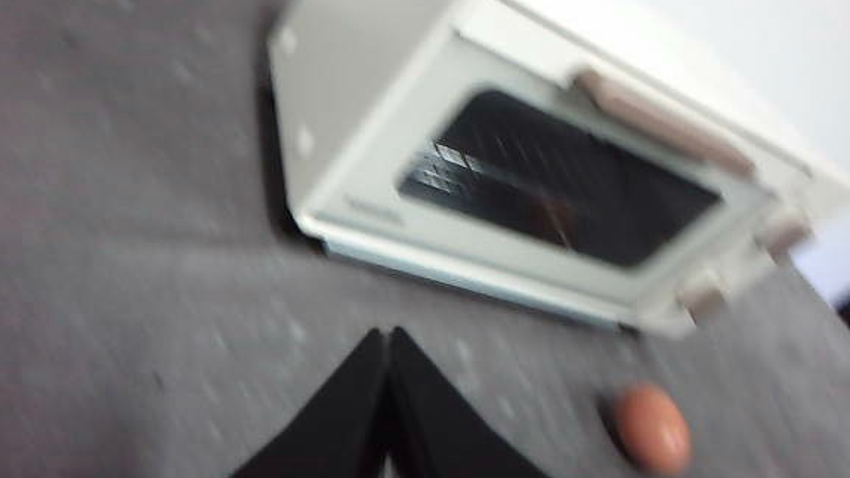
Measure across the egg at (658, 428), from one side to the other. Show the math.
Actual size ≈ 4.5 cm
Edges: (623, 446), (682, 417)
Size in the image = √((682 − 623)² + (446 − 417)²) = 66 px
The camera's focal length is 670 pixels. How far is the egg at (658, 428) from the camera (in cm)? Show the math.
Depth = focal length × actual size / size in the image = 670 × 4.5 / 66 = 45.7 cm
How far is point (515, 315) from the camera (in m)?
0.50
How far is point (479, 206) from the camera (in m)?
0.41
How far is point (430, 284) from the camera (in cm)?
47.1
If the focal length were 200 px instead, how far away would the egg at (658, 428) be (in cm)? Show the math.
Depth = focal length × actual size / size in the image = 200 × 4.5 / 66 = 13.6 cm
